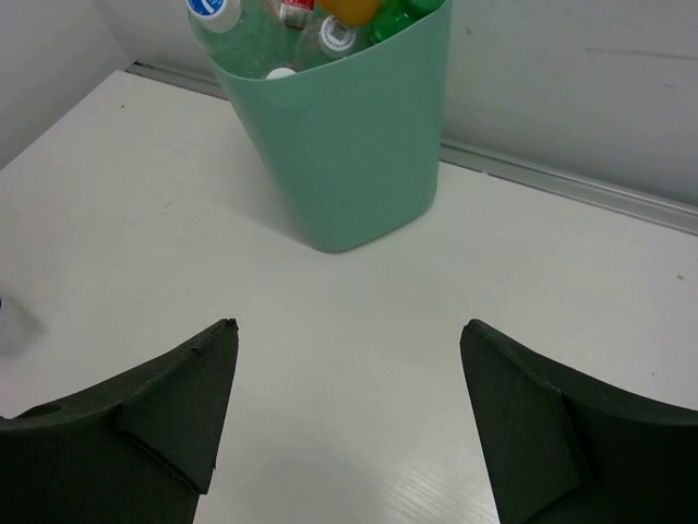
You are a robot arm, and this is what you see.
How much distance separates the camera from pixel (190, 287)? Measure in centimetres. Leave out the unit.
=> 53.8
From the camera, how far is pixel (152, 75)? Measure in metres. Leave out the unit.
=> 0.825
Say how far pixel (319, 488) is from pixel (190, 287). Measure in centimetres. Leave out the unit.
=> 28.7
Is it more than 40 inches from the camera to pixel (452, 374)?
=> No.
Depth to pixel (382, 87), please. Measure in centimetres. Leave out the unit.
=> 33.9
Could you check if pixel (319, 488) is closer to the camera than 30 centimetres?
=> No.
